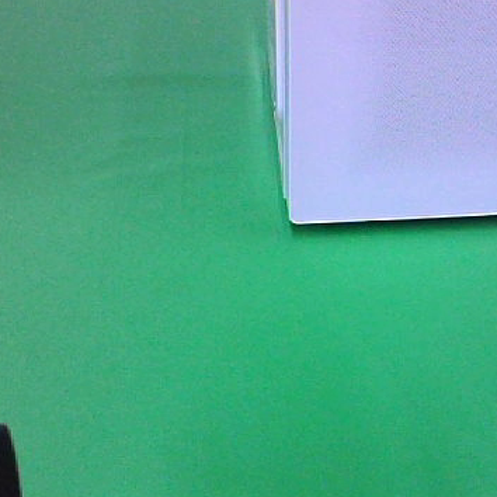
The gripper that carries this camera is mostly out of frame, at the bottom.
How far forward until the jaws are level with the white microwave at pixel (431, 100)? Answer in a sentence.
Moving straight along its axis, the tool tip reaches the level of the white microwave after 385mm.
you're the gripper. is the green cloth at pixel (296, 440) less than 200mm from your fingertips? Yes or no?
no
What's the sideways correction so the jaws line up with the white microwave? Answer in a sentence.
The TCP must translate sideways to align with the white microwave, by 94mm right.
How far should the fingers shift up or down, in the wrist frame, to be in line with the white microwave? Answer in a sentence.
For the arm to point straight at the white microwave, its up/down shift in the gripper's own frame is 26mm up.
